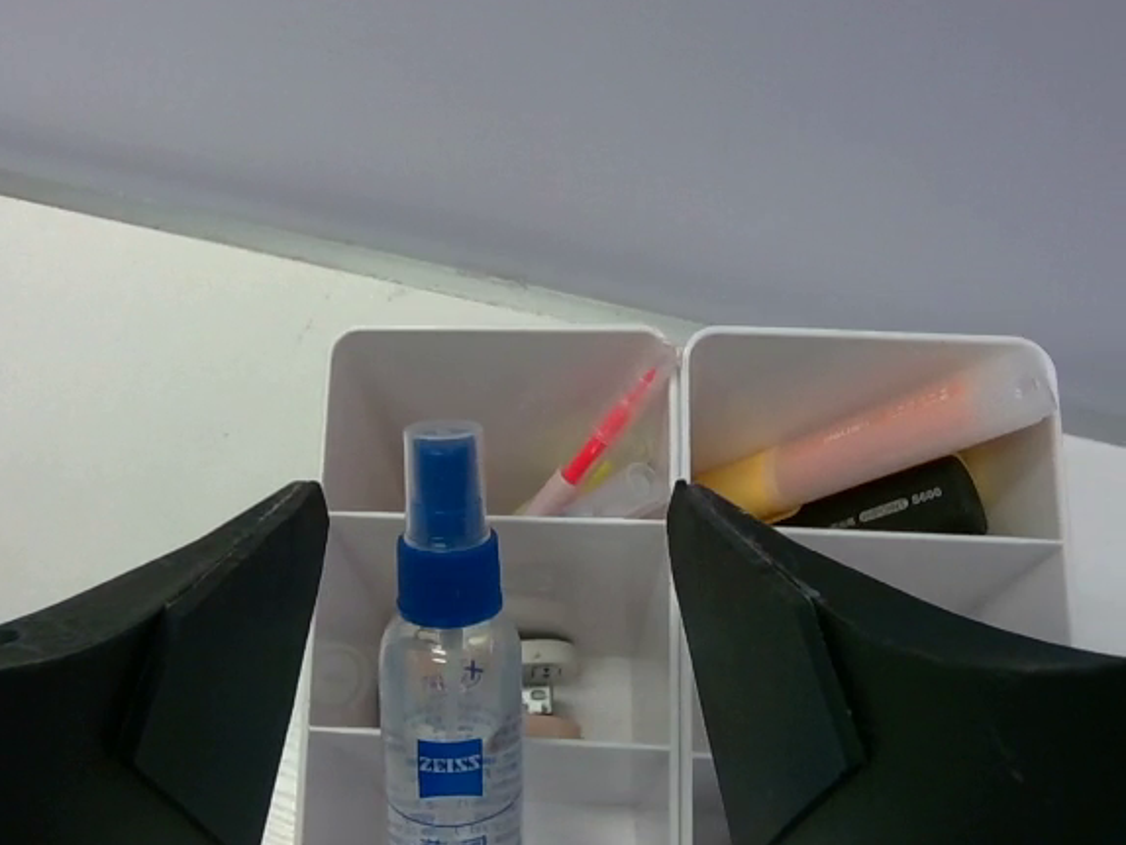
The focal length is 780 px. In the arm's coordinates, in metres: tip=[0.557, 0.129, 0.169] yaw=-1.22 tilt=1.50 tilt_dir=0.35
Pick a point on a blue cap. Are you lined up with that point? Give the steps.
Blue cap: at (448, 546)
Spot straight below the gripper: (495, 535)
Offset right in the picture ≈ -0.010 m
Offset up in the picture ≈ -0.003 m
Picture right, in the arm's axes = (cos(yaw), sin(yaw)) = (cos(-1.22), sin(-1.22)) = (0.344, -0.939)
Picture up, in the arm's axes = (-sin(yaw), cos(yaw)) = (0.939, 0.344)
Move = offset right × picture right + offset up × picture up = -0.010 × (0.344, -0.939) + (-0.003) × (0.939, 0.344) = (-0.006, 0.008) m
Goal = tip + move = (0.557, 0.129) + (-0.006, 0.008) = (0.551, 0.137) m
Distance to move = √((-0.006)² + 0.008²) = 0.010 m
Lined up (within 0.02 m)? 0.010 < 0.02, so yes
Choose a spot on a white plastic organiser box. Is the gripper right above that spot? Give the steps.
White plastic organiser box: at (626, 795)
Spot straight below the gripper: (495, 535)
Offset right in the picture ≈ 0.034 m
Offset up in the picture ≈ -0.032 m
Picture right, in the arm's axes = (cos(yaw), sin(yaw)) = (cos(-1.22), sin(-1.22)) = (0.344, -0.939)
Picture up, in the arm's axes = (-sin(yaw), cos(yaw)) = (0.939, 0.344)
Move = offset right × picture right + offset up × picture up = 0.034 × (0.344, -0.939) + (-0.032) × (0.939, 0.344) = (-0.018, -0.043) m
Goal = tip + move = (0.557, 0.129) + (-0.018, -0.043) = (0.539, 0.086) m
Distance to move = √((-0.018)² + (-0.043)²) = 0.047 m
Lined up (within 0.02 m)? 0.047 ≥ 0.02, so no
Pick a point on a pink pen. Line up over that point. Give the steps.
Pink pen: at (565, 481)
Spot straight below the gripper: (495, 535)
Offset right in the picture ≈ 0.018 m
Offset up in the picture ≈ 0.043 m
Picture right, in the arm's axes = (cos(yaw), sin(yaw)) = (cos(-1.22), sin(-1.22)) = (0.344, -0.939)
Picture up, in the arm's axes = (-sin(yaw), cos(yaw)) = (0.939, 0.344)
Move = offset right × picture right + offset up × picture up = 0.018 × (0.344, -0.939) + 0.043 × (0.939, 0.344) = (0.047, -0.002) m
Goal = tip + move = (0.557, 0.129) + (0.047, -0.002) = (0.604, 0.127) m
Distance to move = √(0.047² + (-0.002)²) = 0.047 m
Lined up to begin with (within 0.02 m)? 0.047 ≥ 0.02, so no
